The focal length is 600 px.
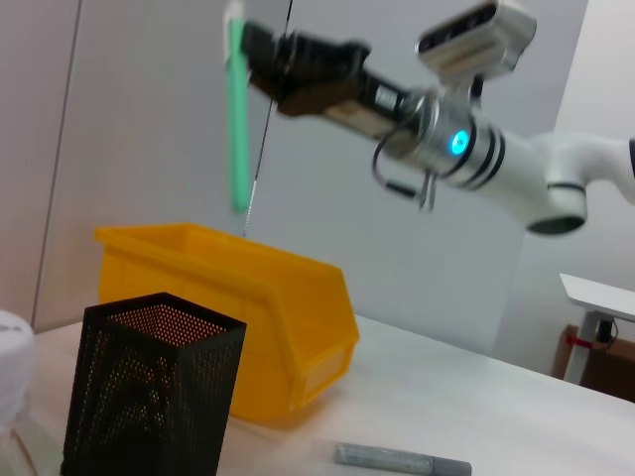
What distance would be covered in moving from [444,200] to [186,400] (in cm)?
55.3

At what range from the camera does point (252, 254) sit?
1.960 feet

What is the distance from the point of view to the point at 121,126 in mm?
607

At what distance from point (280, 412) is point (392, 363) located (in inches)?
10.30

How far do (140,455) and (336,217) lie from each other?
1.862ft

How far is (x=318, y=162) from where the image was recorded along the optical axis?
2.844ft

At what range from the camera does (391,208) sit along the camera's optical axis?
2.759 ft

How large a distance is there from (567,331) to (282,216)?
1923 millimetres

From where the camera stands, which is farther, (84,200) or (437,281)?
(437,281)

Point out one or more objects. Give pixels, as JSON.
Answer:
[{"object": "slim green art knife", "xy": [236, 119]}]

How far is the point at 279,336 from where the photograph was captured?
455 millimetres

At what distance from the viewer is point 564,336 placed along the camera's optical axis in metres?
2.445

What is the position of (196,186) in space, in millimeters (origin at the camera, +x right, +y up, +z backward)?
(-144, 68, -764)

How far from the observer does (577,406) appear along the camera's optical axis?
68.9 centimetres

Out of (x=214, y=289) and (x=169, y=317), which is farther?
(x=214, y=289)

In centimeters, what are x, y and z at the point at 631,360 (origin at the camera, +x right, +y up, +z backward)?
(107.9, -40.5, -205.8)

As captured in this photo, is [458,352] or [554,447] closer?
[554,447]

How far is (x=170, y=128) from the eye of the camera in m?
0.679
